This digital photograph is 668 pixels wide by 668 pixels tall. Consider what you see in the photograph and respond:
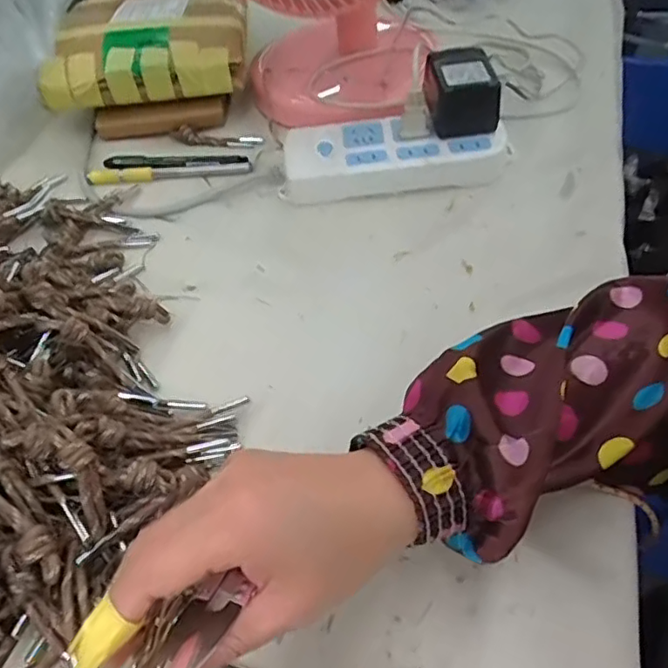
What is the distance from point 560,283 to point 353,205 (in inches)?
7.06

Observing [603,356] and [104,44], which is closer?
[603,356]

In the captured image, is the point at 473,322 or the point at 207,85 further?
the point at 207,85

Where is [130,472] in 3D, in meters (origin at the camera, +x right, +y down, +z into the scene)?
(-0.107, 0.072, 0.310)

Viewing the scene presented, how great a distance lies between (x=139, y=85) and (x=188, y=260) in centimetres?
19.7

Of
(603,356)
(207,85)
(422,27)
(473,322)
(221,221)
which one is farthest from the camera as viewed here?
(422,27)

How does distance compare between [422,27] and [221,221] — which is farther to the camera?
[422,27]

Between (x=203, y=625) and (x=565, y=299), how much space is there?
0.998 feet

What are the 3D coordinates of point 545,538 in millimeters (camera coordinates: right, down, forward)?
(112, 108, 312)

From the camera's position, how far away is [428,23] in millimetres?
609

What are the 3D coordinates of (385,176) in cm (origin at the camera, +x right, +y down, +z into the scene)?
(4.2, -12.9, 48.3)

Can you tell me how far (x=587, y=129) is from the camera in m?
0.542

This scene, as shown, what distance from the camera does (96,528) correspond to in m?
0.305

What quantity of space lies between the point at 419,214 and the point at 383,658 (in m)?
0.319

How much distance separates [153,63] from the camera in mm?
531

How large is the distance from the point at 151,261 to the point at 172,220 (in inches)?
2.01

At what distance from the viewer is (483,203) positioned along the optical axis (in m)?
0.470

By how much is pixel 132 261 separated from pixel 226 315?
97mm

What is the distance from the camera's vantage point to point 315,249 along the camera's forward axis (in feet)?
1.511

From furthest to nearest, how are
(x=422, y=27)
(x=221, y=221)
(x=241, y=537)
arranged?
(x=422, y=27) > (x=221, y=221) > (x=241, y=537)

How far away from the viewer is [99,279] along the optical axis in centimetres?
45.8

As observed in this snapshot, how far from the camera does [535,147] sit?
51.7 centimetres

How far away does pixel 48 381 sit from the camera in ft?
1.121
